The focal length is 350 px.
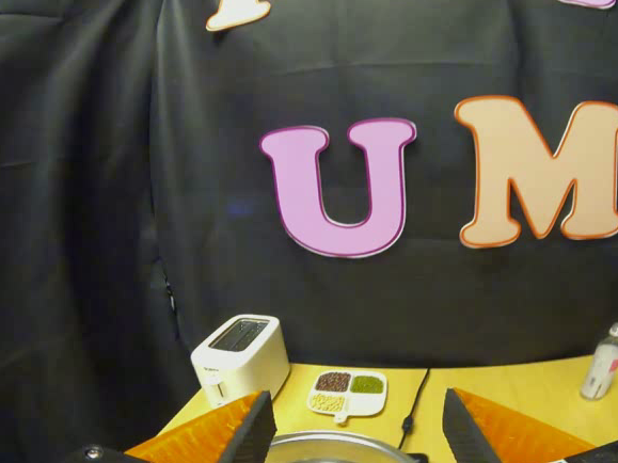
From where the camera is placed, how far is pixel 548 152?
1.526 feet

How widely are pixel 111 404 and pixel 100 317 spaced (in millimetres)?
255

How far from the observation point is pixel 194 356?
0.572 metres

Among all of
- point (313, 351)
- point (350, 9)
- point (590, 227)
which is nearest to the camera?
point (590, 227)

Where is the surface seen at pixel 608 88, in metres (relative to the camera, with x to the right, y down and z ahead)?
(0.533, -0.317, 0.388)

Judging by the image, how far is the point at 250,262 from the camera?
74.5cm

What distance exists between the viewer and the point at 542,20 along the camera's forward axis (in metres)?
0.407

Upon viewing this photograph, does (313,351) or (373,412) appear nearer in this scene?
(373,412)

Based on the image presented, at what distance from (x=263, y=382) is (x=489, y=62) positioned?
31.38 inches

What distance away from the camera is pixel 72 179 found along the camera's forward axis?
0.610 meters

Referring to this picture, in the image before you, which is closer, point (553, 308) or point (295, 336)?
point (553, 308)

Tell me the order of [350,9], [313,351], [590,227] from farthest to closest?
1. [313,351]
2. [350,9]
3. [590,227]

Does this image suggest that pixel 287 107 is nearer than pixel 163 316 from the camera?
Yes

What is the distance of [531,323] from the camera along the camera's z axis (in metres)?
0.556

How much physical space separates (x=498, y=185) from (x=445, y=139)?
0.427ft

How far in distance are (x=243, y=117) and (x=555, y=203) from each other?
0.639 metres

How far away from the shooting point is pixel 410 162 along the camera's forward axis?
57.2 cm

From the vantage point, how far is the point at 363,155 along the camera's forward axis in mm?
605

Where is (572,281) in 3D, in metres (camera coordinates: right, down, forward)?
(0.503, 0.105, 0.507)

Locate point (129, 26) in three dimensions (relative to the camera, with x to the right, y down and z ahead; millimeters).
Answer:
(-503, -620, 657)

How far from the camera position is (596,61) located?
38.4 cm

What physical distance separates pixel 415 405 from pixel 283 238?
46.7 cm

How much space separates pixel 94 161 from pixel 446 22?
2.625 ft
